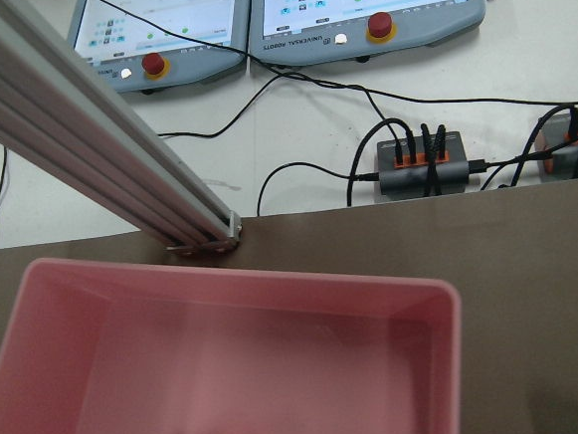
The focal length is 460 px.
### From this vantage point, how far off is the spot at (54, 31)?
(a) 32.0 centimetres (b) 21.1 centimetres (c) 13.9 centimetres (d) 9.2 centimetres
b

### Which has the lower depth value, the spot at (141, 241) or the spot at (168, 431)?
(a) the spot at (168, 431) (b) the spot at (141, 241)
a

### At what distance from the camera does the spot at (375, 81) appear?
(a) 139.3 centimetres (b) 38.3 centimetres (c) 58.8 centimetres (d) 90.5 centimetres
c

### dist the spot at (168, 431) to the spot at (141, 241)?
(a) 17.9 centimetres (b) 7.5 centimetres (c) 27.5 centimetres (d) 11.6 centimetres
a

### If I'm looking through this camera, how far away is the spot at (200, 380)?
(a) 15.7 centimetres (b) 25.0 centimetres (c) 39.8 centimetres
c

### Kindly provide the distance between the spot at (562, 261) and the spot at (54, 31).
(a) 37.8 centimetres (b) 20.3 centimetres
a

